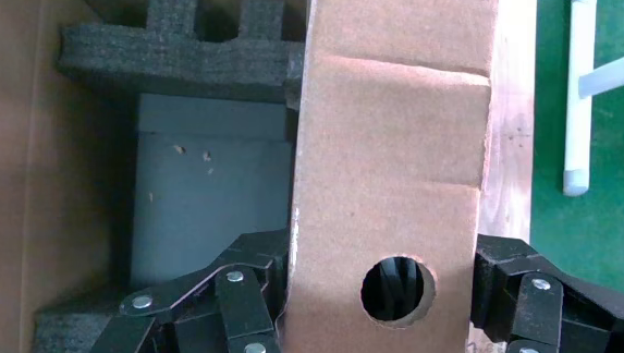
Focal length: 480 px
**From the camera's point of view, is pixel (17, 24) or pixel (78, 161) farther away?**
Pixel (78, 161).

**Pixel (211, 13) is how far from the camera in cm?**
45.2 centimetres.

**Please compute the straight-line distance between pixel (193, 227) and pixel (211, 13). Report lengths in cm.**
21.0 centimetres.

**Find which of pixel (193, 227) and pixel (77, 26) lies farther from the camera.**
Pixel (193, 227).

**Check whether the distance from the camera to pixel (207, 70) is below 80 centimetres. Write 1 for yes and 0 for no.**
1

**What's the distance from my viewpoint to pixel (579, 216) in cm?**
120.0 centimetres.

